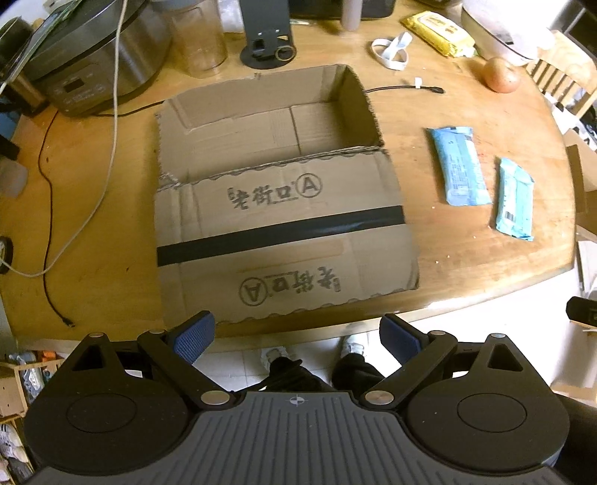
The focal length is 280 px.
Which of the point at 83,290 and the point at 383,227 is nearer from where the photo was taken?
the point at 383,227

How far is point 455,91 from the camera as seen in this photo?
0.365 m

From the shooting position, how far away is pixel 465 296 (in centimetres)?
30.5

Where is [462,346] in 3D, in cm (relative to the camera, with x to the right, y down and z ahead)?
(6.1, 3.5, 8.3)

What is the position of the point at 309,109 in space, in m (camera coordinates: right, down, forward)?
(0.019, -0.194, 0.343)

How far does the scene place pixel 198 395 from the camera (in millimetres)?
60

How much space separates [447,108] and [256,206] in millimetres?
361

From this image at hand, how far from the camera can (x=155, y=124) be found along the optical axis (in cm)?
35.0

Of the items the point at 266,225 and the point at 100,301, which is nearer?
the point at 266,225

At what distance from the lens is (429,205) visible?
32.5 cm

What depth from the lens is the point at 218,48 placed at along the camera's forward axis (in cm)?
32.0

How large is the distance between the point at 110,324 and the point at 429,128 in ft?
1.729

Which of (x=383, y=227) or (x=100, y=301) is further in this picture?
(x=100, y=301)

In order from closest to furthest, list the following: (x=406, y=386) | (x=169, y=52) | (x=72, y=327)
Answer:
(x=406, y=386), (x=72, y=327), (x=169, y=52)

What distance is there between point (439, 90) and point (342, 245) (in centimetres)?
35.1

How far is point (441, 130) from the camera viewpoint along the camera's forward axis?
326 mm

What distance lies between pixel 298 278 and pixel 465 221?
254mm

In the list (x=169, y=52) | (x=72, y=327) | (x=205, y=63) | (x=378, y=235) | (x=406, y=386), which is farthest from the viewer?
(x=169, y=52)

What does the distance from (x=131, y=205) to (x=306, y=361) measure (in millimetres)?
857

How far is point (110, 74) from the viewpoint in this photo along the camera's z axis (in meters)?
0.264

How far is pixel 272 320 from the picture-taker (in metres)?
0.301

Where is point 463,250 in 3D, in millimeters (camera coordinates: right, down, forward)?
(220, -2, 315)

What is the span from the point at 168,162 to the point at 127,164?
12.9 centimetres
